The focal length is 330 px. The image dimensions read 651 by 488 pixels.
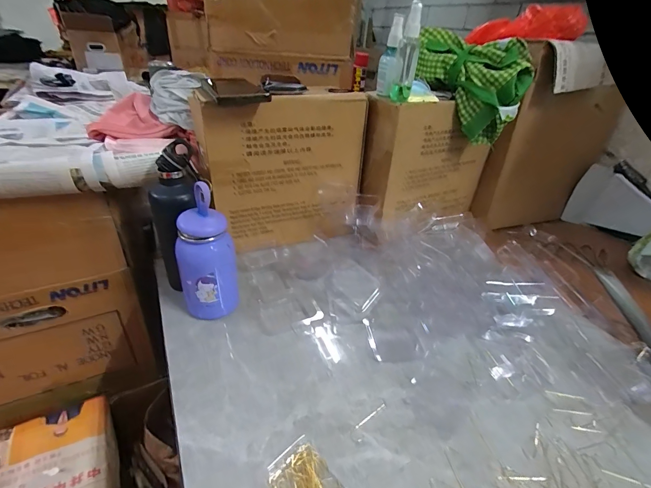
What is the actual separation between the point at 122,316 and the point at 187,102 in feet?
1.40

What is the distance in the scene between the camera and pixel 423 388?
406 mm

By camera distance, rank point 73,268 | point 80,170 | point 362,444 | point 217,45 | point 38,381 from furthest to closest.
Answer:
point 217,45
point 38,381
point 73,268
point 80,170
point 362,444

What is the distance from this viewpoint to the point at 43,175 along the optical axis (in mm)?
428

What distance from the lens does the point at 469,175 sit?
0.72m

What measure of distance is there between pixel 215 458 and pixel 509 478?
291 mm

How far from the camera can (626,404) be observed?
1.314 ft

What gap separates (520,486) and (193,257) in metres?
0.44

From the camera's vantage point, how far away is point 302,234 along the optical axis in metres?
0.67

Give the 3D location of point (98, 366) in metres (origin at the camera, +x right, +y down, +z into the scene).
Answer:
(-0.461, 0.249, 0.672)

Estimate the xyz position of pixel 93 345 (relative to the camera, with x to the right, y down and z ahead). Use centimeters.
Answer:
(-44.7, 19.7, 64.0)

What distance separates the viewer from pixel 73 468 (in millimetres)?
551

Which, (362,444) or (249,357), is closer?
(362,444)

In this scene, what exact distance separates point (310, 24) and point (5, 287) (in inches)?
28.75

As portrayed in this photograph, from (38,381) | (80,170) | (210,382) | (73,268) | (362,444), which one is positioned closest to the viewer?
(362,444)

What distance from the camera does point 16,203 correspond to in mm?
475

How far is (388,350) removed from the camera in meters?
0.45

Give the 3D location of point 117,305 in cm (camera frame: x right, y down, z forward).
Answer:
(-39.3, 11.6, 62.6)

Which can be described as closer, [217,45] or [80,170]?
[80,170]

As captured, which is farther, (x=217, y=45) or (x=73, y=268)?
(x=217, y=45)

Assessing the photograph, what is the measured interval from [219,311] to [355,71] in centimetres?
141.4

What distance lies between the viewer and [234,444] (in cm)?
34.0

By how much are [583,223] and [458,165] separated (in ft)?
1.43
